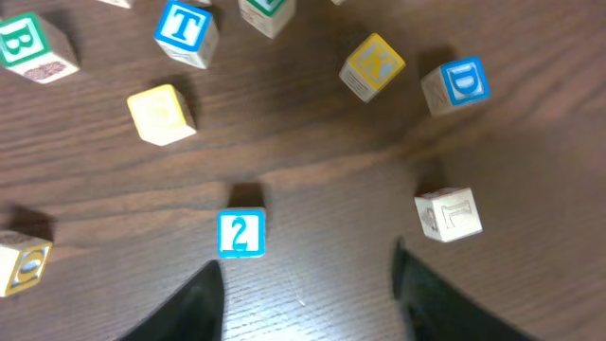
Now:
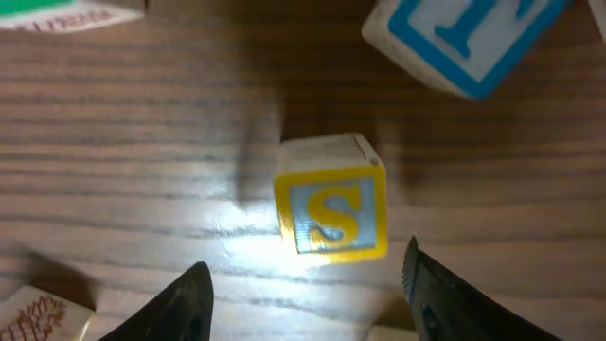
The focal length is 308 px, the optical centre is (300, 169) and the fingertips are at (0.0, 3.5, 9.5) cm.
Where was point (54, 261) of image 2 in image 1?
[31, 210]
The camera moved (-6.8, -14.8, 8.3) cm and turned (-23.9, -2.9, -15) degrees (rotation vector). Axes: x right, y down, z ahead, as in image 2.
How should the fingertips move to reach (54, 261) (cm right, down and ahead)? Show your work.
Same point in image 1: (31, 210)
Lens distortion: small
Without the rotation = (31, 210) rotated by (23.9, 2.9, 15) degrees = (53, 8)
Disparity in y = 8 - 261 = -253 px
Pixels from centre = 8 - 169 = -161 px
Depth = (focal length * move down - pixels from centre * move ahead) / disparity = (308 * (-14.8) - (-161) * 8.3) / (-253) = (-4558.4 - (-1336.3)) / (-253) = -3222.1 / (-253) = 12.7 cm
Right of the camera ≈ -10.3 cm
Down from the camera ≈ 3.9 cm
From the fingertips = (right, down, depth) - fingertips = (-10.3, 3.9, 12.7) - (0.0, 3.5, 9.5) = (-10.3, 0.4, 3.2) cm
If I closed now, would that point be between the fingertips? no
